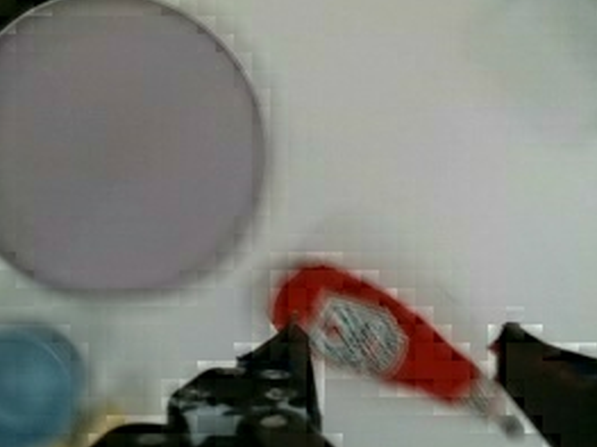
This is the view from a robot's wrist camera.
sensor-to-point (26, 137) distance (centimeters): 54.2
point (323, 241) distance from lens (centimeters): 57.2
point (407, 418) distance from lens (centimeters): 57.8
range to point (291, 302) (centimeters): 56.5
